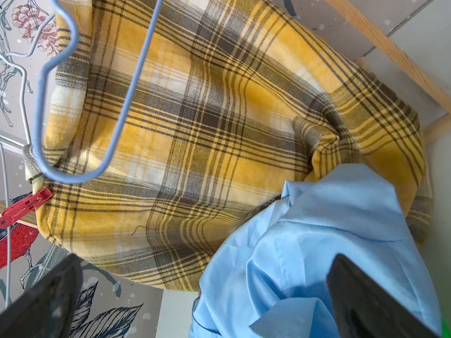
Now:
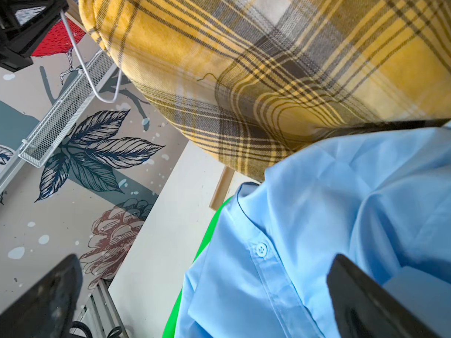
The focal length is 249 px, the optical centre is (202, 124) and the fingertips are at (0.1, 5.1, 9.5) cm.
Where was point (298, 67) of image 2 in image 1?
[188, 200]
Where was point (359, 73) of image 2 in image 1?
[224, 187]
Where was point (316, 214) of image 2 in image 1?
[237, 295]
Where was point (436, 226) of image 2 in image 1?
[284, 265]
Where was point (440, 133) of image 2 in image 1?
[277, 204]
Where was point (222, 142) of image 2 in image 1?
[161, 272]
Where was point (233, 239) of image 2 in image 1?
out of view
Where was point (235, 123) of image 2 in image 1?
[165, 253]
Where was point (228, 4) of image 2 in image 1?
[131, 185]
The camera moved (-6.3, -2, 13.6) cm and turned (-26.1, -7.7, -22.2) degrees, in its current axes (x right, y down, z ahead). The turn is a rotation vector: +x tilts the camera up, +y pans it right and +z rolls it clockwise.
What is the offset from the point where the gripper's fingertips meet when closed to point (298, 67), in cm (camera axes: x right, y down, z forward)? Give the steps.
Match in image 1: (188, 200)
Lens distortion: small
Corrected for the turn = (188, 200) rotated by (26.1, 7.7, 22.2) degrees = (216, 82)
Disparity in x = 216 - 298 = -82 px
Pixels from centre = 216 - 202 = 14 px
Depth = (focal length * move right - pixels from centre * move ahead) / disparity = (249 * (-6.3) - 14 * 13.6) / (-82) = (-1568.7 - 190.4) / (-82) = -1759.1 / (-82) = 21.5 cm
Right of the camera ~ 8.2 cm
Down from the camera ~ -4.6 cm
Offset = (right, down, depth) - fingertips = (8.2, -4.6, 21.5) - (0.1, 5.1, 9.5) = (8.1, -9.7, 12.0) cm
Between the fingers? no
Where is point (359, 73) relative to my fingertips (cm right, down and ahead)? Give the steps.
Match in image 1: (224, 187)
Lens distortion: small
Corrected for the turn = (224, 187) rotated by (26.1, 7.7, 22.2) degrees = (254, 85)
Disparity in x = 254 - 359 = -105 px
Pixels from centre = 254 - 202 = 52 px
Depth = (focal length * move right - pixels from centre * move ahead) / disparity = (249 * (-6.3) - 52 * 13.6) / (-105) = (-1568.7 - 707.2) / (-105) = -2275.9 / (-105) = 21.7 cm
Right of the camera ~ 13.6 cm
Down from the camera ~ -4.2 cm
Offset = (right, down, depth) - fingertips = (13.6, -4.2, 21.7) - (0.1, 5.1, 9.5) = (13.5, -9.3, 12.2) cm
Between the fingers? no
